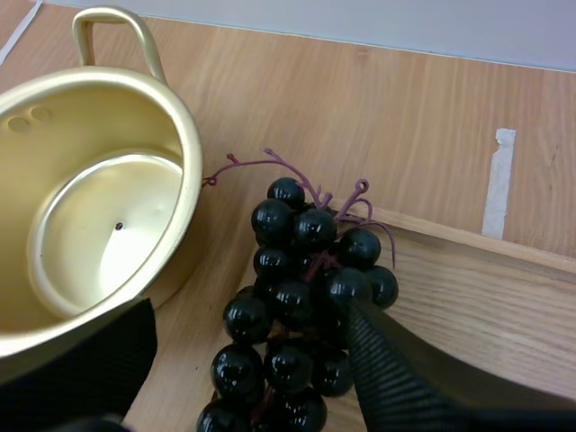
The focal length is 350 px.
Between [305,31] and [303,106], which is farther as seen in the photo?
[305,31]

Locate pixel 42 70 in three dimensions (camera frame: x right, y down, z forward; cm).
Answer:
(-22.7, -13.7, 31.6)

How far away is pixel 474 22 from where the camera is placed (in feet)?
0.876

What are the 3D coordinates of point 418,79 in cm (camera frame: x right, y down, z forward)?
(9.6, -10.4, 25.8)

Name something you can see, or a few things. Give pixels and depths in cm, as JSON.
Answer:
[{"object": "tray", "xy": [486, 298], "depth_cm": 18.8}, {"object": "grapes", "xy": [301, 298], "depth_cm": 14.8}]

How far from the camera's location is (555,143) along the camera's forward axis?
8.84 inches

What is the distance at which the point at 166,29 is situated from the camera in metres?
0.315

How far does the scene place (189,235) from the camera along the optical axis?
19.7 cm

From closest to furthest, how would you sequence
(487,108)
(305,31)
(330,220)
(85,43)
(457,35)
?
(330,220)
(85,43)
(487,108)
(457,35)
(305,31)

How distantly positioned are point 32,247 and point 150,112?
127 millimetres

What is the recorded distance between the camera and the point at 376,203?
225 mm

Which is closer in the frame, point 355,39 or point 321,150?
point 321,150

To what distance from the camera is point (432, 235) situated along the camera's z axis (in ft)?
0.624

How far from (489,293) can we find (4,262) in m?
0.290

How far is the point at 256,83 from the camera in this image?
0.909ft

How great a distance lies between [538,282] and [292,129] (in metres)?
0.181

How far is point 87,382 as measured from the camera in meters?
0.080

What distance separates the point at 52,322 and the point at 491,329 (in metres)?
0.248
